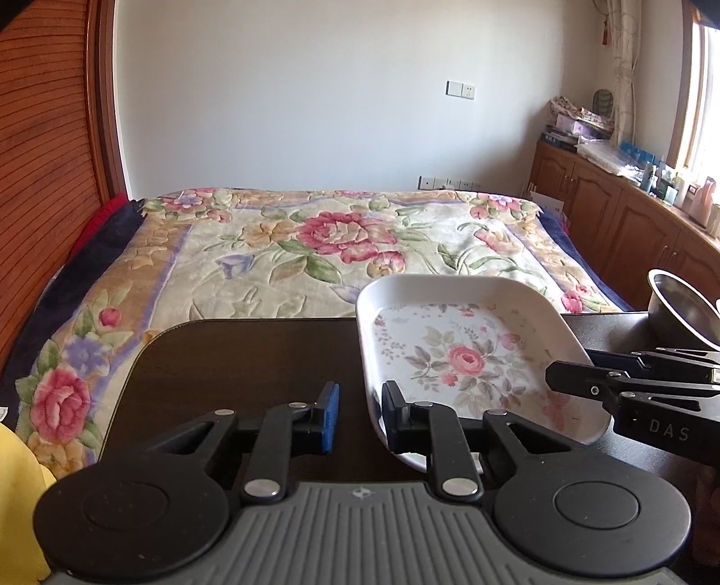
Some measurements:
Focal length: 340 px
the surface at column 462, row 59-the surface at column 261, row 351 closer to camera	the surface at column 261, row 351
the surface at column 514, row 107-the surface at column 456, row 317 closer to camera	the surface at column 456, row 317
the floral plate at column 468, row 356-the surface at column 156, row 155 closer to camera	the floral plate at column 468, row 356
the surface at column 501, row 75-the dark worktop at column 252, row 360 closer to camera	the dark worktop at column 252, row 360
the surface at column 414, row 195 camera distance	1.082m
estimated 3D distance, the floral plate at column 468, row 356 to the dark worktop at column 252, row 360	0.126m
Euclidean the surface at column 501, row 75–the surface at column 456, row 317	1.871m
line length the surface at column 414, row 195 to the surface at column 156, row 155	1.382m
